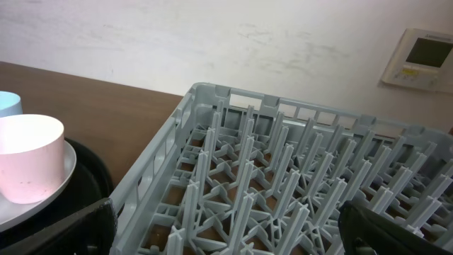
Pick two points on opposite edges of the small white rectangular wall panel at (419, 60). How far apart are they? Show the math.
Actual size: about 12.9 cm
Edges: (414, 88), (425, 30)
Apparent size = sqrt((425 - 414)^2 + (88 - 30)^2) = 59 px
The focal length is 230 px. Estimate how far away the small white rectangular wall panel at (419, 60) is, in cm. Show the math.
Distance = focal length * actual size / apparent size = 230 * 12.9 / 59 = 50.3 cm
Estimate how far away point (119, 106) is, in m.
0.52
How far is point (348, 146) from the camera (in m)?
0.41
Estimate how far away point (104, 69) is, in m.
0.62
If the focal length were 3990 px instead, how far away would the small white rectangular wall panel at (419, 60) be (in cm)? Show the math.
Distance = focal length * actual size / apparent size = 3990 * 12.9 / 59 = 872.4 cm
